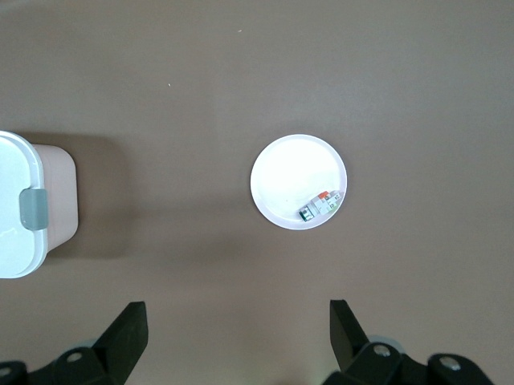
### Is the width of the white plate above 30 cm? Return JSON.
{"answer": false}

